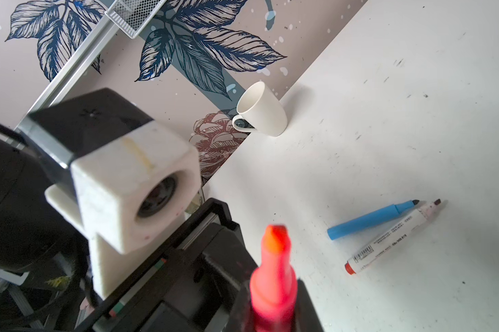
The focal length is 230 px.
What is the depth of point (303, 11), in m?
0.602
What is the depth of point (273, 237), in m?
0.065
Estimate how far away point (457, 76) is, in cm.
32.9
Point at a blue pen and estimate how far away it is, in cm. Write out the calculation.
Location: (386, 213)
Edges: (328, 235), (418, 202)
Apparent size = sqrt((418 - 328)^2 + (235 - 202)^2) = 96 px
Real size ≈ 11.7 cm
Depth = focal length * real size / apparent size = 230 * 11.7 / 96 = 28.0 cm
